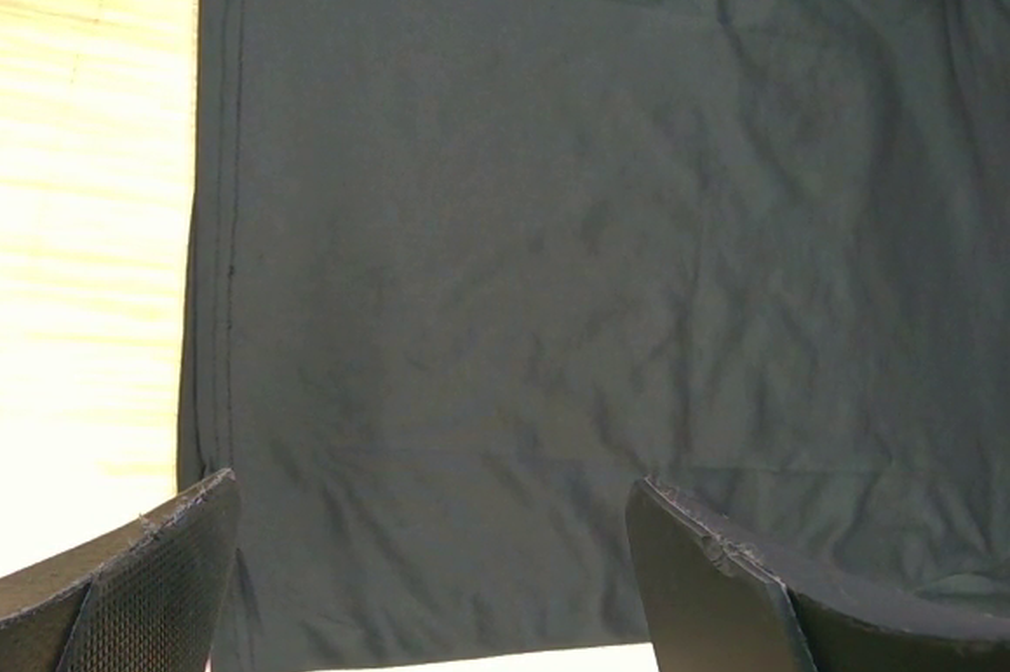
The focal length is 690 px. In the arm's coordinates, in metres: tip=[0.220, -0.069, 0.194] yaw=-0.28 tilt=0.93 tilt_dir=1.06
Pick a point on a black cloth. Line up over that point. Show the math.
Black cloth: pixel (544, 246)
Going straight down, the gripper lands at: (331, 450)
Gap right in the picture ≈ 0.110 m
Gap up in the picture ≈ 0.106 m
Picture right, in the arm's axes = (cos(yaw), sin(yaw)) = (cos(-0.28), sin(-0.28)) = (0.961, -0.276)
Picture up, in the arm's axes = (-sin(yaw), cos(yaw)) = (0.276, 0.961)
Move = gap right · picture right + gap up · picture up = 0.110 · (0.961, -0.276) + 0.106 · (0.276, 0.961) = (0.135, 0.072) m
Goal = tip + move = (0.220, -0.069) + (0.135, 0.072) = (0.355, 0.003) m
Length of the move = √(0.135² + 0.072²) = 0.153 m
Already lined up (within 0.02 m)? 0.153 ≥ 0.02, so no
